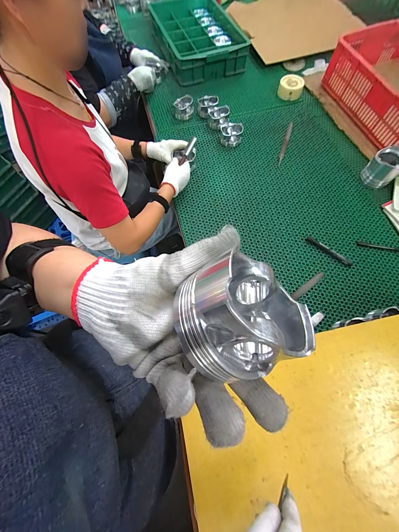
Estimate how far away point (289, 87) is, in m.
0.881
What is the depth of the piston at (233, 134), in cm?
81.8
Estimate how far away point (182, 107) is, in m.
0.859
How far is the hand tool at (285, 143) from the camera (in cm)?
82.0
